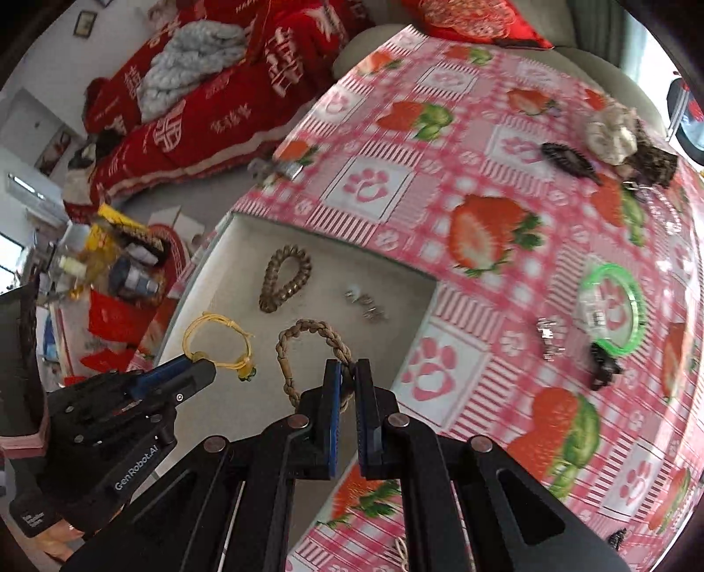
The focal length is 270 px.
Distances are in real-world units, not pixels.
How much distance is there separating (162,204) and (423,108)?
1655mm

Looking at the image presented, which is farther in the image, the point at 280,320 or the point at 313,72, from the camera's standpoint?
the point at 313,72

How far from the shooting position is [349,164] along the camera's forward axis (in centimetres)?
26.3

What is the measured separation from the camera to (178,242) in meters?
0.64

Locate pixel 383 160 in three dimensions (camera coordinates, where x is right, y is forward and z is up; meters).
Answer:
(0.039, 0.252, 0.145)

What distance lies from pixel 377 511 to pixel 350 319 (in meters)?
0.15

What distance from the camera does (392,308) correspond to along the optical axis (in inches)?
7.87

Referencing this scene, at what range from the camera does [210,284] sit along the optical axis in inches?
10.04

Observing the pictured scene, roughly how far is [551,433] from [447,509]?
0.566 ft

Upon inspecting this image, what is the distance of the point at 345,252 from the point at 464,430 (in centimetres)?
15.9

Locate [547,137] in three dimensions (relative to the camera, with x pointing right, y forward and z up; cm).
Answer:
(23.2, 20.1, 18.7)

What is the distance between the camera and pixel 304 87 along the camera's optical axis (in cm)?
68.9

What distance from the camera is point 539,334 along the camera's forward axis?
0.16 m

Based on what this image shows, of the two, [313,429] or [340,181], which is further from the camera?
[340,181]

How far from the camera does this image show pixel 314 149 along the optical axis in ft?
0.96

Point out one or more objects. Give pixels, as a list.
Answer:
- braided tan bracelet (308,343)
- green bangle (612,304)
- cream scrunchie (614,132)

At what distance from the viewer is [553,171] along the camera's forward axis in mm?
190

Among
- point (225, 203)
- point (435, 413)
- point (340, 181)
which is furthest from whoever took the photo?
point (225, 203)
